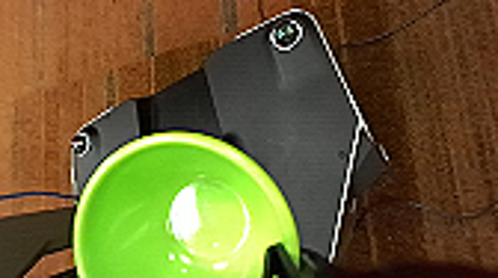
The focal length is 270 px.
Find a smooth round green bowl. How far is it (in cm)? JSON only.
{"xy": [173, 190], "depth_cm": 17.6}
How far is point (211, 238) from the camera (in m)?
0.170
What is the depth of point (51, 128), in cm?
107.4
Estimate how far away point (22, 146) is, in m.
1.127
